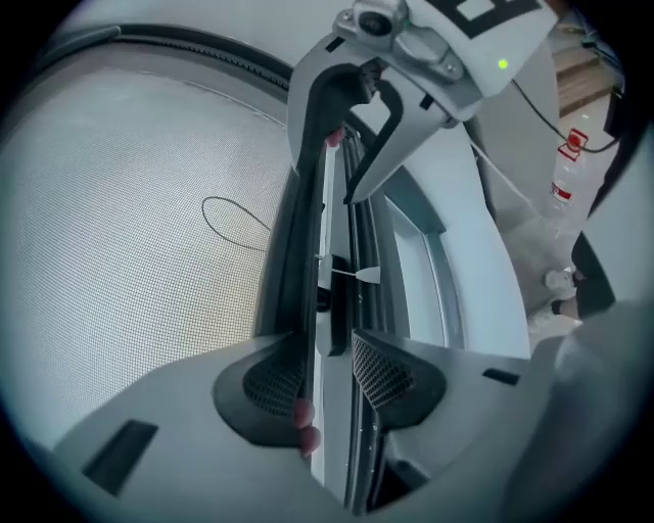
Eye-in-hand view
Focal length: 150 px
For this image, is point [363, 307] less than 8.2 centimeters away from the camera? Nope.
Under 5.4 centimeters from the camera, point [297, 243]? Nope.
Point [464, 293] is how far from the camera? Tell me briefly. Maybe 56.6 centimeters.
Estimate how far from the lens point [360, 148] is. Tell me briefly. Somewhere near 30.0 centimeters.
